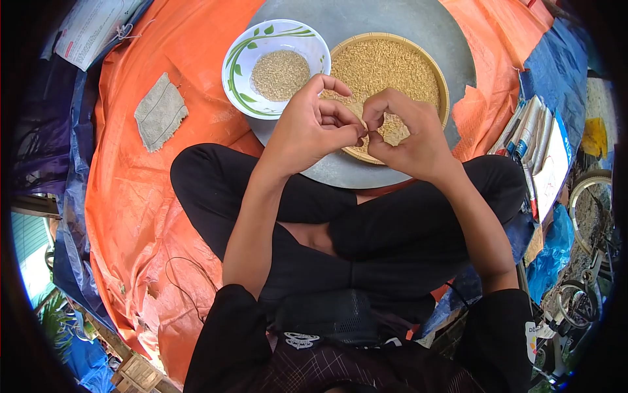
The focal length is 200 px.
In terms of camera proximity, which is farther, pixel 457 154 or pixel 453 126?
pixel 457 154

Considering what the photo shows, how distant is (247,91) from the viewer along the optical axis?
35.6cm

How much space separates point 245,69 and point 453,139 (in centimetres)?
44.3

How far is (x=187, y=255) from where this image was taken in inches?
19.63

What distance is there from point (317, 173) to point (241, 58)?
28.5cm

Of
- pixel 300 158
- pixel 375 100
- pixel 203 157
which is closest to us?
pixel 375 100

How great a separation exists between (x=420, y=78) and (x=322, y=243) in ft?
1.267

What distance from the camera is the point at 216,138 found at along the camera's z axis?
40.3 centimetres

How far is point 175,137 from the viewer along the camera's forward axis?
40.9 centimetres

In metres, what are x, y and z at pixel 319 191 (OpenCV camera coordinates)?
(-0.004, 0.002, 0.390)

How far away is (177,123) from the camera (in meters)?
0.393

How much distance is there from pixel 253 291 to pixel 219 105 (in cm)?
40.0

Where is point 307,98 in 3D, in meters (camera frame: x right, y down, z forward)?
(-0.014, -0.096, 0.198)

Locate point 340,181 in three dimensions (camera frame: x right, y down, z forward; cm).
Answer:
(3.8, -1.6, 39.3)

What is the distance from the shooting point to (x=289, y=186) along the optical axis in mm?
381

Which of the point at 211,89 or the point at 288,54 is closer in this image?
the point at 288,54

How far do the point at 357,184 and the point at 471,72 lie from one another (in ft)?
1.152

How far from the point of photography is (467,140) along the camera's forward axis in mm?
370

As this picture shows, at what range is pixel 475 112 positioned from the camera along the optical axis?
13.61 inches

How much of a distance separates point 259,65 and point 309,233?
1.189 ft

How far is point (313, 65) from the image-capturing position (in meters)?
0.345

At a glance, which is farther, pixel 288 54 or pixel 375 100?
pixel 288 54

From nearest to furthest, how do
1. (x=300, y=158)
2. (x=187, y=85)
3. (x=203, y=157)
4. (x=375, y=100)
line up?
1. (x=375, y=100)
2. (x=300, y=158)
3. (x=203, y=157)
4. (x=187, y=85)
